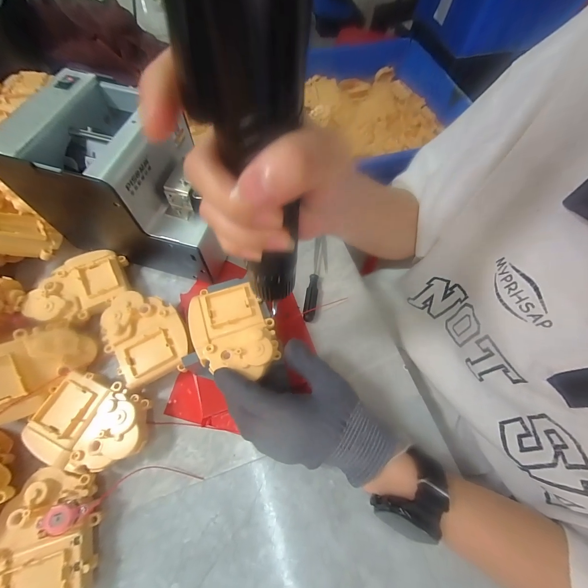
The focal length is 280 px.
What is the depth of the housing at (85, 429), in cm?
26.0
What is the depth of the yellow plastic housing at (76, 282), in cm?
30.7
